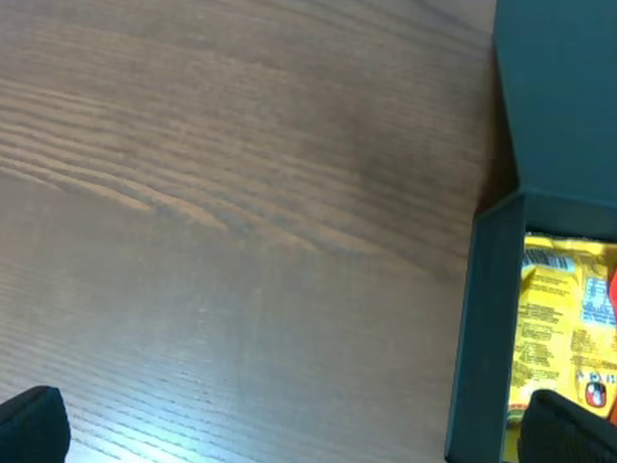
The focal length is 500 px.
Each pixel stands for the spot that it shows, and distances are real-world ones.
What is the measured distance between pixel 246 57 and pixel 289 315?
0.217 meters

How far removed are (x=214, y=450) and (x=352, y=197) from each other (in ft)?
0.701

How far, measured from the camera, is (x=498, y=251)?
0.328 meters

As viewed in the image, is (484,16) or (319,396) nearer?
(319,396)

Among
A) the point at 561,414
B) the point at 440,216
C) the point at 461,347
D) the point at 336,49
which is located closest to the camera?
the point at 561,414

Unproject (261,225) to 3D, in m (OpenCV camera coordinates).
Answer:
(-0.037, -0.005, 0.386)

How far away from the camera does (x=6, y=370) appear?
14.02 inches

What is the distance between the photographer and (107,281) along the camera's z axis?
372 mm

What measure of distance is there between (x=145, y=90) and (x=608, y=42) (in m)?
0.391

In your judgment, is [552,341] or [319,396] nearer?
[552,341]

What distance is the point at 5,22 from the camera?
0.416 m

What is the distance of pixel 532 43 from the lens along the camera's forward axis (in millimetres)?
421

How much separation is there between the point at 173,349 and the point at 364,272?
154 mm

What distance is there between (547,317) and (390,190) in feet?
0.473

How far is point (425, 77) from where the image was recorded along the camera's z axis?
0.417 m

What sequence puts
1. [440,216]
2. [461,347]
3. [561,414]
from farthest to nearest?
[440,216] → [461,347] → [561,414]

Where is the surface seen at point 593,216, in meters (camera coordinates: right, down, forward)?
(0.186, -0.010, 0.330)

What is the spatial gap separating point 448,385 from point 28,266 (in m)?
0.330

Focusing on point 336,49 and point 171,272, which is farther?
point 336,49

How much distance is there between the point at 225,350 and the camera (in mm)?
365

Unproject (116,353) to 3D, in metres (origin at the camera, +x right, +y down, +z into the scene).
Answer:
(-0.143, 0.091, 0.362)

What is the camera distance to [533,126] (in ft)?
1.152

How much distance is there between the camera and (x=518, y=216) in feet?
1.019
